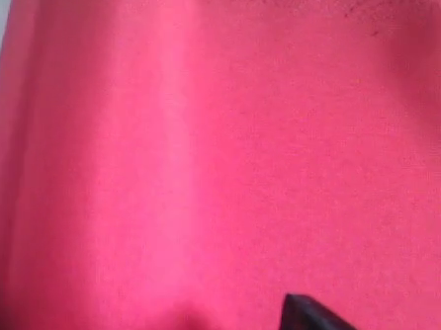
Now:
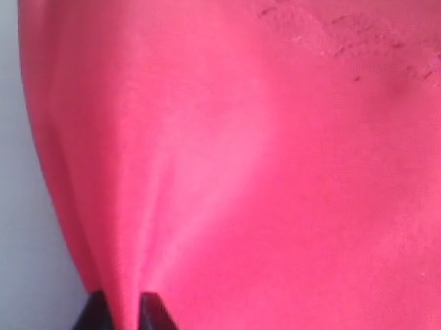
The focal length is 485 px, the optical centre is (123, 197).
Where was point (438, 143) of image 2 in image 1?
[310, 45]
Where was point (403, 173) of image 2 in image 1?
[275, 83]
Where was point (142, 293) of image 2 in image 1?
moved
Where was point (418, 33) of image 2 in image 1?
out of view
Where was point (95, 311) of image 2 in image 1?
on the gripper
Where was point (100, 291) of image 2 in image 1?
on the gripper
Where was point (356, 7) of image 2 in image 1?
out of view
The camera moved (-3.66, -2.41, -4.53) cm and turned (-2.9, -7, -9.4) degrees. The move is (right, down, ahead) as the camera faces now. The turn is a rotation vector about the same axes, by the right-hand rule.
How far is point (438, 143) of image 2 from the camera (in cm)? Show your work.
Match in image 1: (310, 45)
Lens distortion: too large to triangulate
Depth ≈ 19.5 cm
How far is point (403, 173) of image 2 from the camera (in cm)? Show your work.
Match in image 1: (275, 83)
Lens distortion: small
Without the rotation = (275, 83) rotated by (2.9, 7, 9.4) degrees = (365, 84)
Parallax in y = 84 - 173 = -89 px
Pixels from centre = 84 - 197 = -113 px
Depth = (focal length * move down - pixels from centre * move ahead) / parallax = (485 * (-2.41) - (-113) * (-4.53)) / (-89) = (-1168.85 - 511.89) / (-89) = -1680.74 / (-89) = 18.9 cm
